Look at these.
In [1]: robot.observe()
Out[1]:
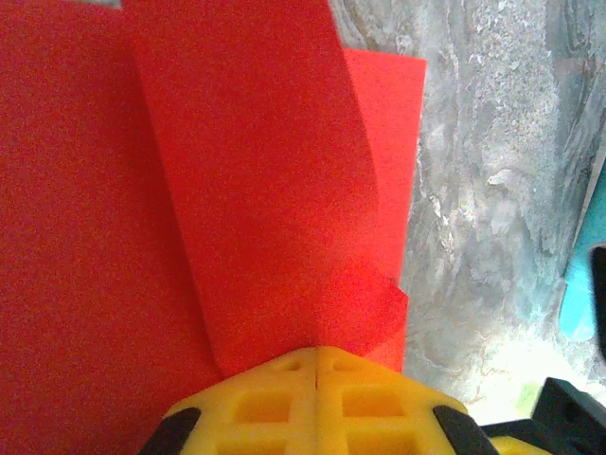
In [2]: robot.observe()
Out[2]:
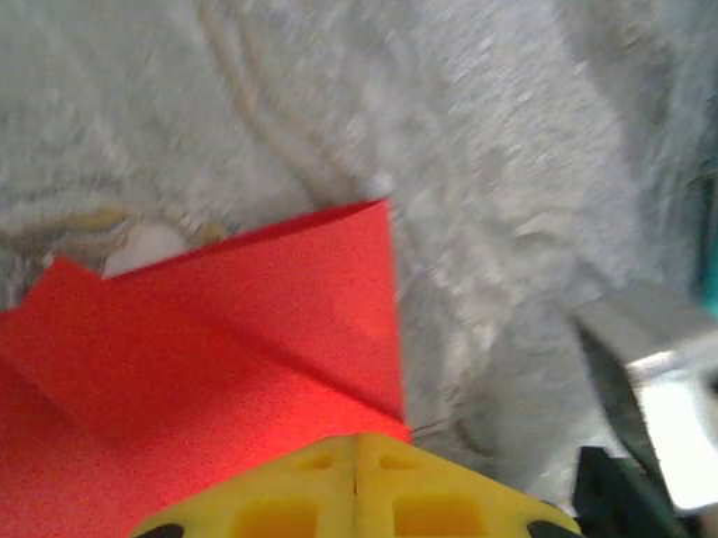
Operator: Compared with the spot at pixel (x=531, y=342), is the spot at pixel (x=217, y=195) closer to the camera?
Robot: yes
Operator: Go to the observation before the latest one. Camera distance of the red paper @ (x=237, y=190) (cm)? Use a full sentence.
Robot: Looking through the camera, the red paper @ (x=237, y=190) is about 6.6 centimeters away.
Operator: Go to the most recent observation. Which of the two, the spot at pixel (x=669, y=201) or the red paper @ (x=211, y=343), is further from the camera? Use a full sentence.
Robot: Depth comparison of the spot at pixel (x=669, y=201) and the red paper @ (x=211, y=343): the farther is the spot at pixel (x=669, y=201).
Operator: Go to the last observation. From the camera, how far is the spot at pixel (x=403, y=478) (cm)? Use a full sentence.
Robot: The camera sees the spot at pixel (x=403, y=478) at a depth of 7.4 centimeters.
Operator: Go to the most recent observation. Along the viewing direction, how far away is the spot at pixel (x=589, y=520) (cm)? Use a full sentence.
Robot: The camera's distance to the spot at pixel (x=589, y=520) comes out to 16.3 centimeters.
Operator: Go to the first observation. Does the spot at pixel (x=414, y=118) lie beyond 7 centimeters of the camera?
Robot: yes
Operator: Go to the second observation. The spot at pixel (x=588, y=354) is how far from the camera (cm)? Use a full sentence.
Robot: The distance between the lens and the spot at pixel (x=588, y=354) is 14.8 centimeters.
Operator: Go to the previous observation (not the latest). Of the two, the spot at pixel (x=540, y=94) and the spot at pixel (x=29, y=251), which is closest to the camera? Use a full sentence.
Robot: Between the spot at pixel (x=29, y=251) and the spot at pixel (x=540, y=94), the nearer to the camera turns out to be the spot at pixel (x=29, y=251).
